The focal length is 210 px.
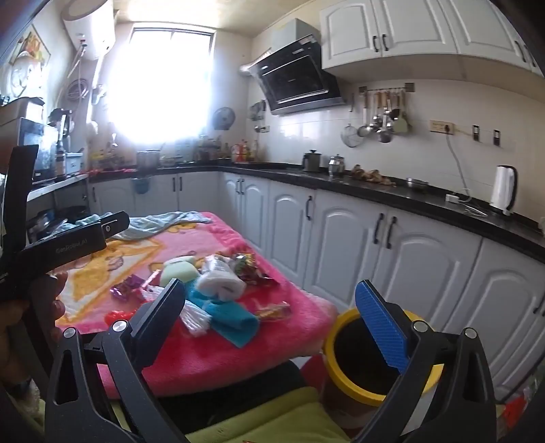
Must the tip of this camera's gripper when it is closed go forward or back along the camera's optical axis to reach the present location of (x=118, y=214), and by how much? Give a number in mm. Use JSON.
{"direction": "forward", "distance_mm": 33}

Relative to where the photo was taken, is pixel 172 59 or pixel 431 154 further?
pixel 172 59

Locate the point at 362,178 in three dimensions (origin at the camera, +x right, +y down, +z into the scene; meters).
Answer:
(0.567, -0.281, 1.186)

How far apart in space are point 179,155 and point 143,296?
2170mm

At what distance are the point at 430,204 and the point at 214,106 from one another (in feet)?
8.151

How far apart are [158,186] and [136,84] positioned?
1320 mm

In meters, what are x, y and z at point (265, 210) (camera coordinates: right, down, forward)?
(-0.035, -0.095, 1.410)

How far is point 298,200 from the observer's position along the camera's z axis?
1.131 metres

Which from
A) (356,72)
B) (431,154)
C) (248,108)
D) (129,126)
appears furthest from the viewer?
(248,108)

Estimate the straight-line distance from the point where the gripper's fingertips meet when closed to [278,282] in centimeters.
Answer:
31.0

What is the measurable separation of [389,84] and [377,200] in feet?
3.192

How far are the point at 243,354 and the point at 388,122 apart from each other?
1.409m

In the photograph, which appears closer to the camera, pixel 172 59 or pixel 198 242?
pixel 198 242

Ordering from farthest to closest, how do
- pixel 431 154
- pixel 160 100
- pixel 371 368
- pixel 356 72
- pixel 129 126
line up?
pixel 160 100
pixel 129 126
pixel 356 72
pixel 431 154
pixel 371 368

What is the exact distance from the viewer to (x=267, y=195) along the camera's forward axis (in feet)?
4.484

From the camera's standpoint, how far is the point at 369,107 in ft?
3.877

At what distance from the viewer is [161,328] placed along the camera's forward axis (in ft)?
0.263

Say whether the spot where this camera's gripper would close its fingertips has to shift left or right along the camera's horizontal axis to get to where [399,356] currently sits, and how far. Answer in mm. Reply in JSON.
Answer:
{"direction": "right", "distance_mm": 51}

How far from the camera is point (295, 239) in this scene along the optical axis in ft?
3.925

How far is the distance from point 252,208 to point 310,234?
1.937 feet

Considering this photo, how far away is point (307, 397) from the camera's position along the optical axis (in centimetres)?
23.2

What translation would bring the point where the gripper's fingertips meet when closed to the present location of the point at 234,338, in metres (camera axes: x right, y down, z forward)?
(-0.057, 0.141, 0.156)

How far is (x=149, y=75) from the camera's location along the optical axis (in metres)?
1.622

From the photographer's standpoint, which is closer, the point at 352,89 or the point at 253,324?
the point at 253,324

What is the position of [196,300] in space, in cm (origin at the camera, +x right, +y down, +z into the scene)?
(-12.9, 13.2, 33.0)

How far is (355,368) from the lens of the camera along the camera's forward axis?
43.1 centimetres

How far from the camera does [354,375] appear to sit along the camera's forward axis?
0.409 m
